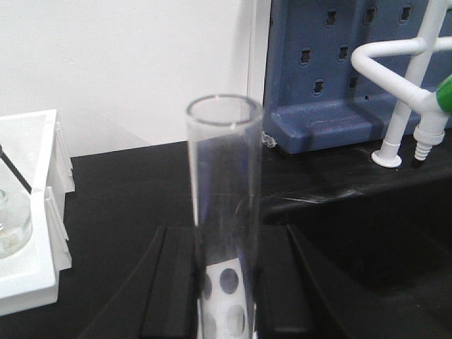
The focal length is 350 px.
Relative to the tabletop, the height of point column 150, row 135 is 18mm.
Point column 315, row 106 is 53mm above the tabletop.
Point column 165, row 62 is 141mm above the tabletop.
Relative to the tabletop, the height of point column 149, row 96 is 89mm.
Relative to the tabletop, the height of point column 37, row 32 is 196mm.
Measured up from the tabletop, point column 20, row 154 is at 63mm.
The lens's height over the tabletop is 325mm.
